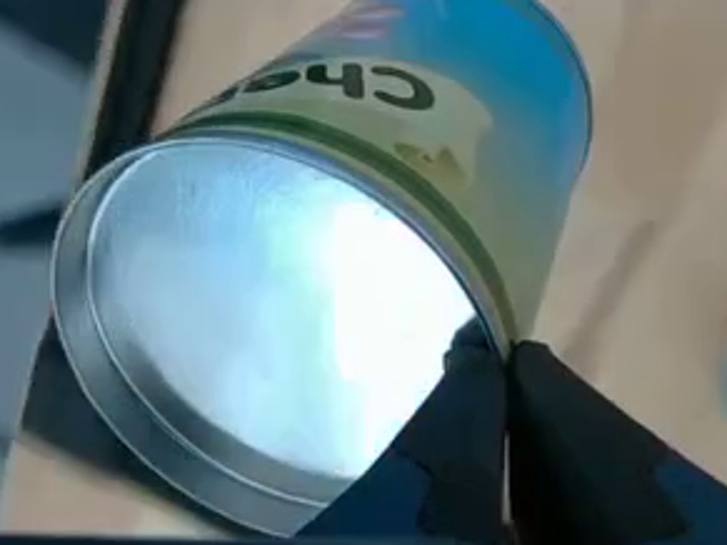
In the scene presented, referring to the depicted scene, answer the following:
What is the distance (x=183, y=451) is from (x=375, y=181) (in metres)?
0.062

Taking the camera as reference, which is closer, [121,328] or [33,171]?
[121,328]

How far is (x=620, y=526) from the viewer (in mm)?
61

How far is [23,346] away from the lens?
1.610 metres

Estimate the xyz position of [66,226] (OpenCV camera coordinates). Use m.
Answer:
(-0.042, -0.007, 0.117)

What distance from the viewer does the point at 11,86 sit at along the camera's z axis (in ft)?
4.797

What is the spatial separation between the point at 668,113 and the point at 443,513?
0.976ft

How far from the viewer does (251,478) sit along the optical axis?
134 mm

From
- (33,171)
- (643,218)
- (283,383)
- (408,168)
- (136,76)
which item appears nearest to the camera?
(408,168)

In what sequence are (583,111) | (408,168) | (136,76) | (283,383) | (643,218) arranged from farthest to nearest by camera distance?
(136,76)
(643,218)
(583,111)
(283,383)
(408,168)

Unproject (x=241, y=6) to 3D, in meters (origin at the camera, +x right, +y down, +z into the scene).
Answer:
(-0.055, -0.122, 0.369)

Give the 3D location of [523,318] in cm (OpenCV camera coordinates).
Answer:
(2.2, 0.6, 11.0)

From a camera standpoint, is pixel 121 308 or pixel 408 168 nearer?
pixel 408 168

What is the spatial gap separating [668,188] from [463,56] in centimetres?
23.1

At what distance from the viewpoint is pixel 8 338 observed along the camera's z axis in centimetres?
161.9

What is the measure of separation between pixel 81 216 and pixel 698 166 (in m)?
0.274

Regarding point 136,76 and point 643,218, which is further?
point 136,76

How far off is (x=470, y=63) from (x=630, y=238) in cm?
23.6

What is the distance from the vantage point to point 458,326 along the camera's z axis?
0.365 feet

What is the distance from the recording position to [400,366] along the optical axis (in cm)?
12.0

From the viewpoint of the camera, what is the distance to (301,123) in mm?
104

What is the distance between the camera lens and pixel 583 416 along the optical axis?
0.081 metres
